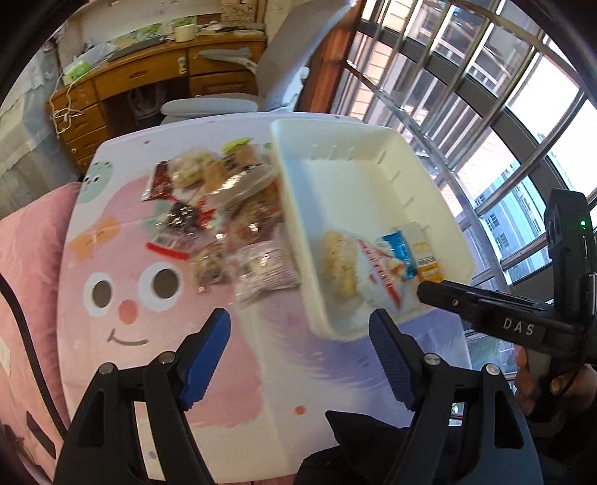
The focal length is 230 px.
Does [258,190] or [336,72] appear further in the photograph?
[336,72]

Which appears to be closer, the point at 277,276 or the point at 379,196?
the point at 277,276

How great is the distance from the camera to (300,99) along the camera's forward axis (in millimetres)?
871

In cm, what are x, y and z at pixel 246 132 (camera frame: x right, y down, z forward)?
(-10.5, -24.8, 41.8)

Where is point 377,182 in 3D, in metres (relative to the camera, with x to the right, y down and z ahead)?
(0.155, -0.135, 0.408)

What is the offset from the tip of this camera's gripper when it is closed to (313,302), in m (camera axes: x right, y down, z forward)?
(0.017, 0.014, 0.094)

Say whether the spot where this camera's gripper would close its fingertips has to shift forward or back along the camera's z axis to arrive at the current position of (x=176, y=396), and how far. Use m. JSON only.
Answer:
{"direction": "back", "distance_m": 0.072}

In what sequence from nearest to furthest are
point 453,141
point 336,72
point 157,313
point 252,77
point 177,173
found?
point 157,313, point 177,173, point 336,72, point 252,77, point 453,141

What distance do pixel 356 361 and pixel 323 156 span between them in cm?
34.6

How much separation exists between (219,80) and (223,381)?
3.817 ft

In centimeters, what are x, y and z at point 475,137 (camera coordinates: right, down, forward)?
(34.9, -22.6, 30.4)

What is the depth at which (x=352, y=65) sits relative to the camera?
0.599 m

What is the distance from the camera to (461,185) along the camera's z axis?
0.376m

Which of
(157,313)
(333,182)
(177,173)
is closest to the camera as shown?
(157,313)

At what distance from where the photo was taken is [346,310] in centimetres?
29.1

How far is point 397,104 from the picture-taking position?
485mm

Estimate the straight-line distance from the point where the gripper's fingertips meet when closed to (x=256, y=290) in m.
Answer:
0.135

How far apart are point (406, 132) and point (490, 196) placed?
0.940ft

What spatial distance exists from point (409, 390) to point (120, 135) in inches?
62.25

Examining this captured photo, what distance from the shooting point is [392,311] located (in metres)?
0.222

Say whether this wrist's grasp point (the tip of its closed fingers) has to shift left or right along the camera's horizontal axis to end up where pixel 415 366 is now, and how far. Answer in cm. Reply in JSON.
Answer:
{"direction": "right", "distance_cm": 4.5}

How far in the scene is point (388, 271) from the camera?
24.0 centimetres

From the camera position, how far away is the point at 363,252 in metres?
0.260

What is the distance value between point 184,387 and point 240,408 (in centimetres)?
20.9

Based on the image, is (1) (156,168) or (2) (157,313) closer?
(2) (157,313)

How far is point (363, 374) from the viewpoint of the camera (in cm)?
26.0

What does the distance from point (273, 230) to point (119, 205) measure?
0.927ft
